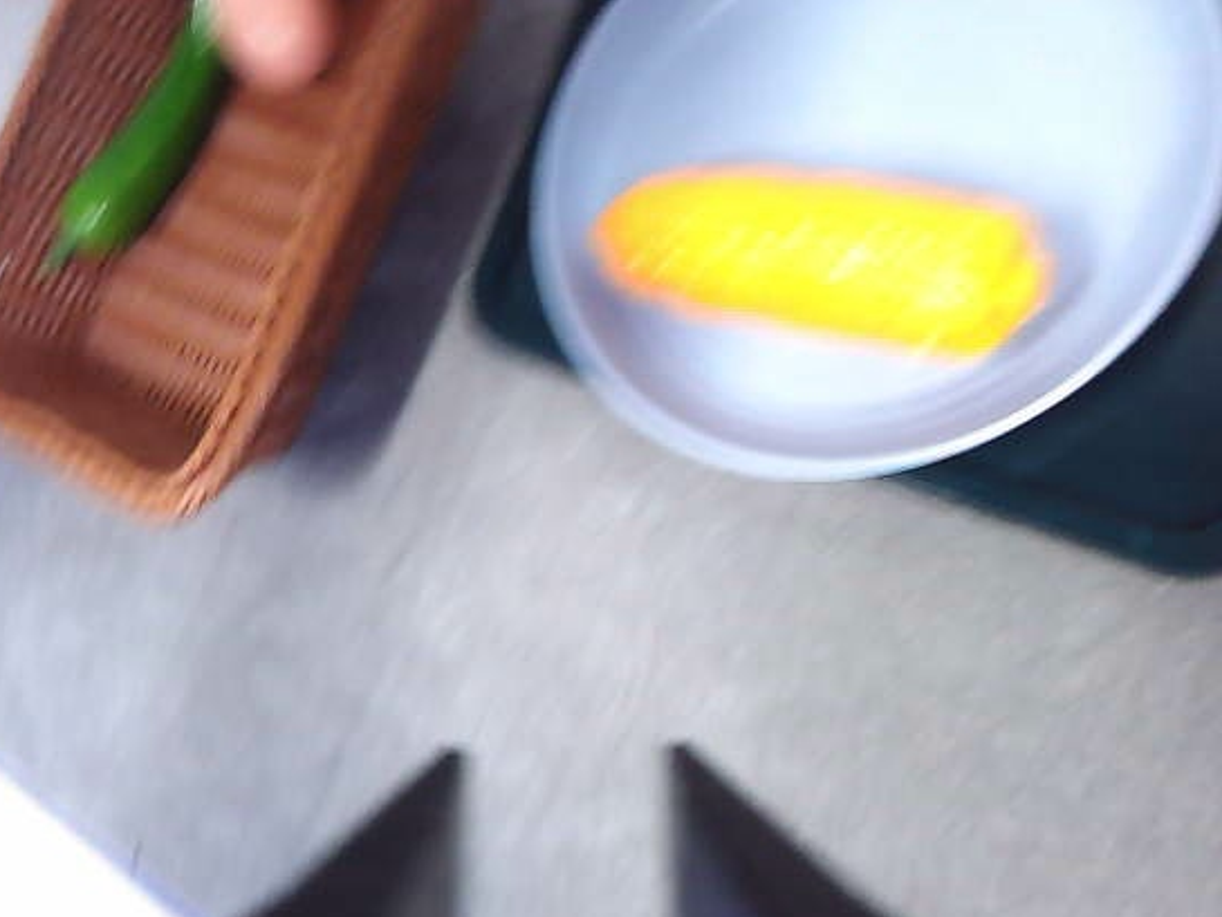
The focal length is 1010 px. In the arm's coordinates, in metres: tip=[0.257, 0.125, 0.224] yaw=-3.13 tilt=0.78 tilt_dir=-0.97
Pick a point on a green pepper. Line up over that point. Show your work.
Green pepper: pixel (117, 198)
Where the gripper would land: (887, 791)
Offset right in the image ≈ -0.286 m
Offset up in the image ≈ 0.239 m
Image right, in the arm's axes = (cos(yaw), sin(yaw)) = (cos(-3.13), sin(-3.13)) = (-1.000, -0.012)
Image up, in the arm's axes = (-sin(yaw), cos(yaw)) = (0.012, -1.000)
Move = offset right × image right + offset up × image up = -0.286 × (-1.000, -0.012) + 0.239 × (0.012, -1.000) = (0.289, -0.236) m
Target = tip + move = (0.257, 0.125) + (0.289, -0.236) = (0.546, -0.111) m
Length of the move = √(0.289² + (-0.236)²) = 0.373 m
Lined up already (within 0.02 m)? 0.373 ≥ 0.02, so no
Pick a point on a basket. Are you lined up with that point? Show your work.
Basket: pixel (162, 366)
Where the gripper would land: (887, 791)
Offset right in the image ≈ -0.286 m
Offset up in the image ≈ 0.175 m
Image right, in the arm's axes = (cos(yaw), sin(yaw)) = (cos(-3.13), sin(-3.13)) = (-1.000, -0.012)
Image up, in the arm's axes = (-sin(yaw), cos(yaw)) = (0.012, -1.000)
Move = offset right × image right + offset up × image up = -0.286 × (-1.000, -0.012) + 0.175 × (0.012, -1.000) = (0.288, -0.172) m
Target = tip + move = (0.257, 0.125) + (0.288, -0.172) = (0.545, -0.047) m
Length of the move = √(0.288² + (-0.172)²) = 0.335 m
Lined up (within 0.02 m)? 0.335 ≥ 0.02, so no
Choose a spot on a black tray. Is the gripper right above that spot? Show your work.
Black tray: pixel (1142, 467)
Where the gripper would land: (887, 791)
Offset right in the image ≈ 0.074 m
Offset up in the image ≈ 0.086 m
Image right, in the arm's axes = (cos(yaw), sin(yaw)) = (cos(-3.13), sin(-3.13)) = (-1.000, -0.012)
Image up, in the arm's axes = (-sin(yaw), cos(yaw)) = (0.012, -1.000)
Move = offset right × image right + offset up × image up = 0.074 × (-1.000, -0.012) + 0.086 × (0.012, -1.000) = (-0.073, -0.087) m
Target = tip + move = (0.257, 0.125) + (-0.073, -0.087) = (0.184, 0.038) m
Length of the move = √((-0.073)² + (-0.087)²) = 0.114 m
Lined up (within 0.02 m)? 0.114 ≥ 0.02, so no
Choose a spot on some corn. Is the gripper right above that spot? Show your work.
Corn: pixel (938, 272)
Where the gripper would land: (887, 791)
Offset right in the image ≈ 0.033 m
Offset up in the image ≈ 0.130 m
Image right, in the arm's axes = (cos(yaw), sin(yaw)) = (cos(-3.13), sin(-3.13)) = (-1.000, -0.012)
Image up, in the arm's axes = (-sin(yaw), cos(yaw)) = (0.012, -1.000)
Move = offset right × image right + offset up × image up = 0.033 × (-1.000, -0.012) + 0.130 × (0.012, -1.000) = (-0.031, -0.130) m
Target = tip + move = (0.257, 0.125) + (-0.031, -0.130) = (0.226, -0.005) m
Length of the move = √((-0.031)² + (-0.130)²) = 0.134 m
Lined up (within 0.02 m)? 0.134 ≥ 0.02, so no
